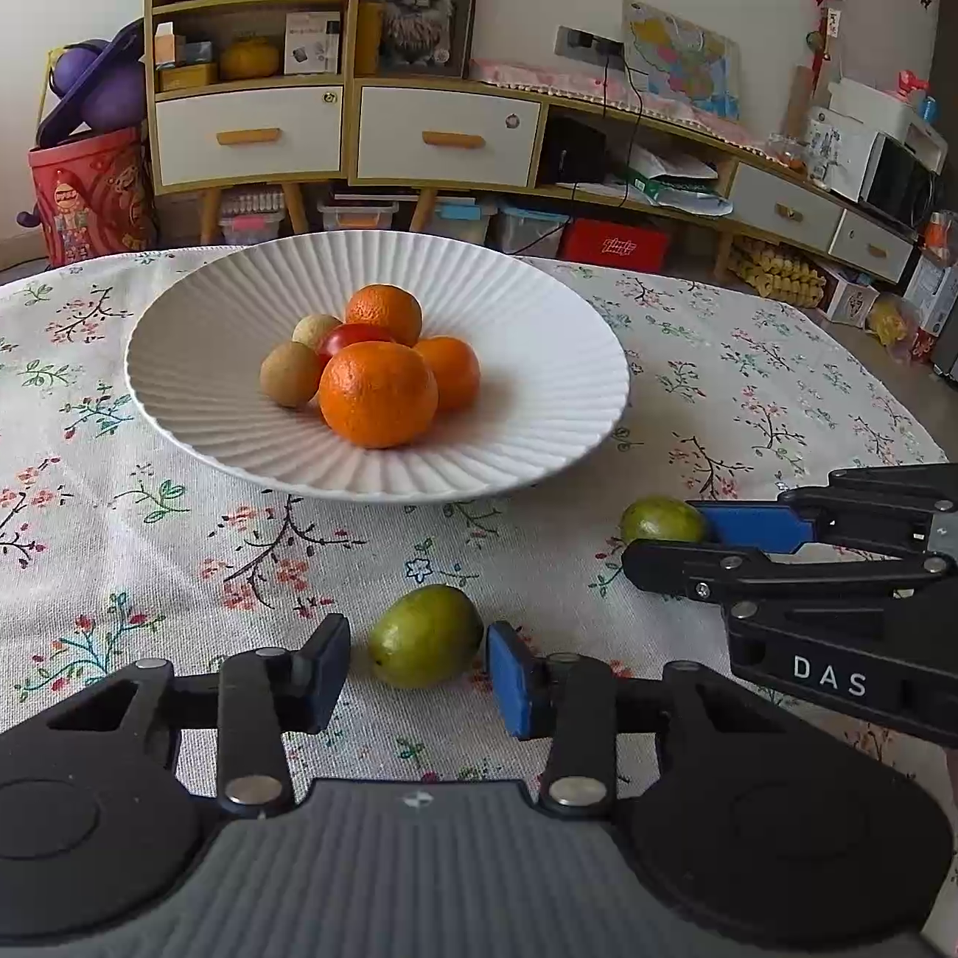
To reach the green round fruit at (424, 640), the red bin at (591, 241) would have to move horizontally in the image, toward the left.
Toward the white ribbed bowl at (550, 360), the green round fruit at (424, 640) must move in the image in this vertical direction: up.
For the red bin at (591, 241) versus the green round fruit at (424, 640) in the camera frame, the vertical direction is up.
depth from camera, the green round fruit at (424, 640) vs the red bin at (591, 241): closer
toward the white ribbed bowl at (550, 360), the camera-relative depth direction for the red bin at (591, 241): closer
